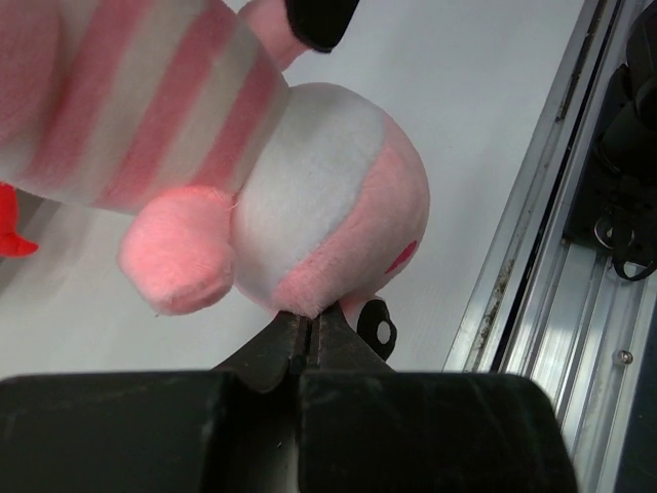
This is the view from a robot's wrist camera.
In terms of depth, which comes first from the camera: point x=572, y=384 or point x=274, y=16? point x=274, y=16
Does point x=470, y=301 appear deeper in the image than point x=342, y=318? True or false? true
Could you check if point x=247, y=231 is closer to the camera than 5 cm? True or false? false
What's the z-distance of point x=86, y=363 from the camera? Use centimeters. ~34.8 cm
